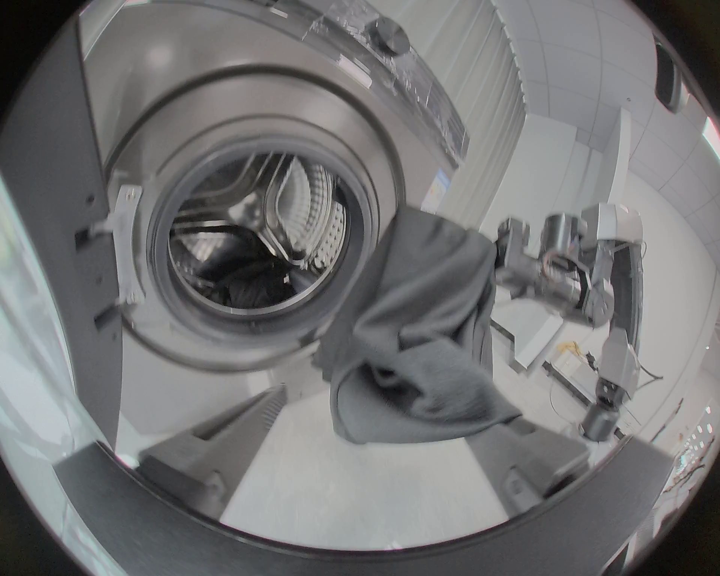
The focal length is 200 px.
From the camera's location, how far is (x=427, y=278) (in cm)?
17.6

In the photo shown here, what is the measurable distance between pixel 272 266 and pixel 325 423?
0.500 meters

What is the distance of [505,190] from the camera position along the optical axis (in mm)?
1873

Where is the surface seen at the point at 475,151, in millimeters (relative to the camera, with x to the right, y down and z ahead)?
(955, -1118, 1250)

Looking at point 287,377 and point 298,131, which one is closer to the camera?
point 298,131

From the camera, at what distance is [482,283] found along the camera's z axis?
176mm

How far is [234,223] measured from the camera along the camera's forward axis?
1.389 ft

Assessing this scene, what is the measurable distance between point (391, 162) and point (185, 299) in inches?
14.33

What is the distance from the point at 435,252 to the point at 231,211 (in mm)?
466

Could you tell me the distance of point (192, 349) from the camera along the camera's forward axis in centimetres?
22.7

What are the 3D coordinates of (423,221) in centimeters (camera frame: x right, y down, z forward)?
(7.0, -7.3, 20.1)

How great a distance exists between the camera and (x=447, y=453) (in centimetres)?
52.9

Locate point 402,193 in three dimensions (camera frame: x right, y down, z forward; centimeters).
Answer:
(7.4, -16.2, 31.0)

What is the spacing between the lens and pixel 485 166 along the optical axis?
146.8 cm

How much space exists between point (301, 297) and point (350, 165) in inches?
10.93

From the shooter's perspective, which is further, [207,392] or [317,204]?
[317,204]

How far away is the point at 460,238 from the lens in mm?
192

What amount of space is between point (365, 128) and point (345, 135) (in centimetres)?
3.0

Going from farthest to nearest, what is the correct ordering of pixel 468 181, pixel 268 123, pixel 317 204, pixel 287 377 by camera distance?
pixel 468 181
pixel 317 204
pixel 287 377
pixel 268 123

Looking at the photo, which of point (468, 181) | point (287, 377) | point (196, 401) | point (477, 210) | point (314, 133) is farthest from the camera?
point (477, 210)

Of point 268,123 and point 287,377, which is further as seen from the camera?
point 287,377

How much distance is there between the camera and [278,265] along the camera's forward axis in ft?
1.848

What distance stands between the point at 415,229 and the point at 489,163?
2.117m
